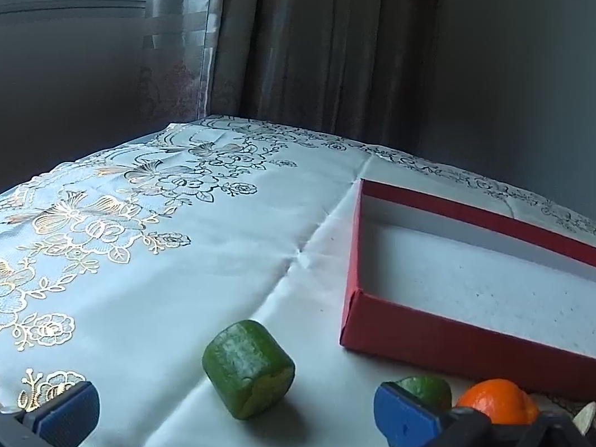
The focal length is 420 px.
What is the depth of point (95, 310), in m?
0.219
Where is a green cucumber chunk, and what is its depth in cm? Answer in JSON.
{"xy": [247, 367], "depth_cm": 16.0}
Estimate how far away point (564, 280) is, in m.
0.297
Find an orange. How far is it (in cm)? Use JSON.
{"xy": [499, 399], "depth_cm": 13.9}
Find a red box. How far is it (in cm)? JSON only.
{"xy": [455, 288], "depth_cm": 26.5}
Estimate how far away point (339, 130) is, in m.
0.946
